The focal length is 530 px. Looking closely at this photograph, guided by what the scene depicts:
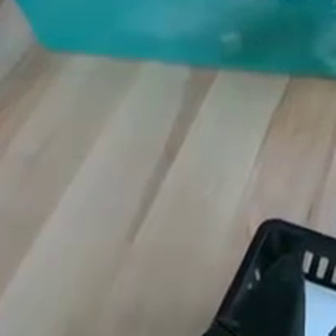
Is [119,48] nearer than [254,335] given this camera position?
No

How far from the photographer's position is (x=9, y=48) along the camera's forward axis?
38.5 centimetres

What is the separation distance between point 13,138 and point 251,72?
5.86 inches

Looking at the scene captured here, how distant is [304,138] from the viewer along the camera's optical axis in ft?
1.026

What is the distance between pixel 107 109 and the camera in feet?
1.122

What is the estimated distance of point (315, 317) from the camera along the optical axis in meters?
0.205

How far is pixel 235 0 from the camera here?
0.315m

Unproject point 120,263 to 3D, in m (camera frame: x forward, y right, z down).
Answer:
(0.272, -0.022, 0.047)

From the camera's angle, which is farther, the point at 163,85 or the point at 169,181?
the point at 163,85

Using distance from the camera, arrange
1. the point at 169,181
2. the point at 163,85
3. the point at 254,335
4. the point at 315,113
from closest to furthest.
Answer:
1. the point at 254,335
2. the point at 169,181
3. the point at 315,113
4. the point at 163,85

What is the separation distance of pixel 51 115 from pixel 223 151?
106mm

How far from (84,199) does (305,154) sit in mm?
125

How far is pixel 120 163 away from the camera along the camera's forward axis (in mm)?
313

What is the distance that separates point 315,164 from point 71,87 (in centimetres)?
16.0

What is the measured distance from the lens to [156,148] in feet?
1.044

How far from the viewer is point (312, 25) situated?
31.6cm

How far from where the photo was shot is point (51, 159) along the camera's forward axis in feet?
1.049

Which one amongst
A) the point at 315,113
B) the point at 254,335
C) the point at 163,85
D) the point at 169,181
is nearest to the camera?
the point at 254,335

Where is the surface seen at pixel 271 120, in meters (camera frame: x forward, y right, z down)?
(0.324, 0.063, -0.029)

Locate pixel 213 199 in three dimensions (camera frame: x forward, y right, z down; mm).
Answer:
(291, 26, 17)

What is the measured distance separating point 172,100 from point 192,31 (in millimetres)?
45

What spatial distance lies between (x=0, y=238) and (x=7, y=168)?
46 mm
